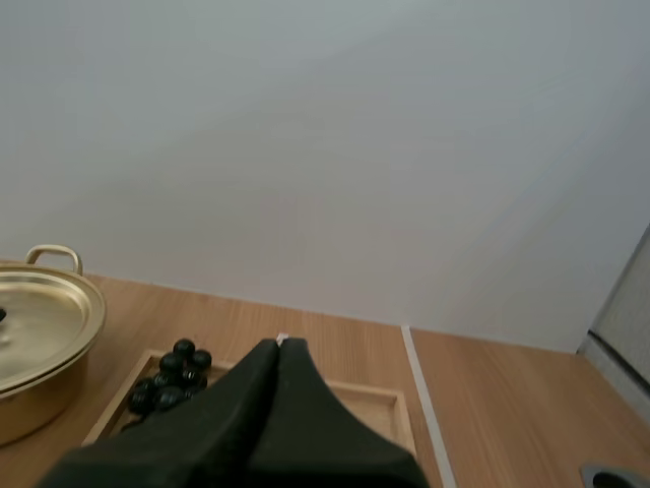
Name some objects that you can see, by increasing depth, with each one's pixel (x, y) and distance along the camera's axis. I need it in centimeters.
1. gold pot lid: [49, 317]; 33.2 cm
2. wooden tray: [384, 411]; 39.3 cm

